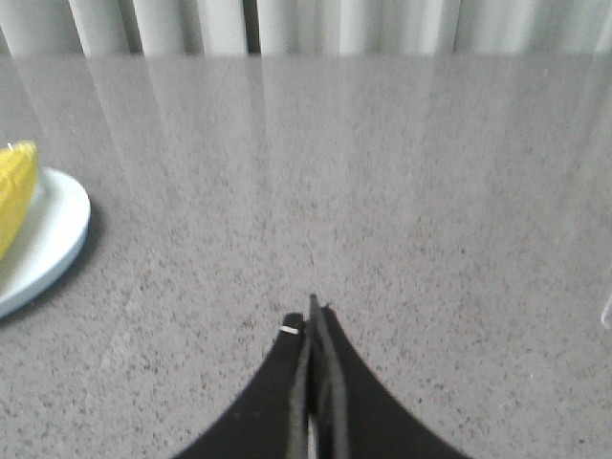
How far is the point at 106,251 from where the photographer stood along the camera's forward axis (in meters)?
0.357

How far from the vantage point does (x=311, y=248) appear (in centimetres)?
35.5

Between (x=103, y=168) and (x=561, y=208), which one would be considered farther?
(x=103, y=168)

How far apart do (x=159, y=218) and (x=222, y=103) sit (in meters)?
0.222

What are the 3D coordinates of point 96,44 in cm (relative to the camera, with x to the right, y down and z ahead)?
(-30.2, -25.4, 69.4)

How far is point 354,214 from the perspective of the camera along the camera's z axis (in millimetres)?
387

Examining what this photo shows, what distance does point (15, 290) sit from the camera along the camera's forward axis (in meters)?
0.299

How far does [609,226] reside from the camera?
14.55 inches

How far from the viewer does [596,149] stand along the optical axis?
1.510ft

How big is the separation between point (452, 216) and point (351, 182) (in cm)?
9.4

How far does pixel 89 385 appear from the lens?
268 millimetres

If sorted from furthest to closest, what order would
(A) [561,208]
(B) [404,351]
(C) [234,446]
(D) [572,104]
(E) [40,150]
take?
(D) [572,104] > (E) [40,150] > (A) [561,208] > (B) [404,351] > (C) [234,446]

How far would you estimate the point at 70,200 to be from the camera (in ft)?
1.268

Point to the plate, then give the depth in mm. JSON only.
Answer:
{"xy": [48, 244], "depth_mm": 359}

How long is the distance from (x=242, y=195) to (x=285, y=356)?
330 mm

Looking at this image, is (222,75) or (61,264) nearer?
(61,264)

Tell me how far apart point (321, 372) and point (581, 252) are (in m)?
0.328

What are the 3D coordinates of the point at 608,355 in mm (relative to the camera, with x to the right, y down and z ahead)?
(178, 80, 276)
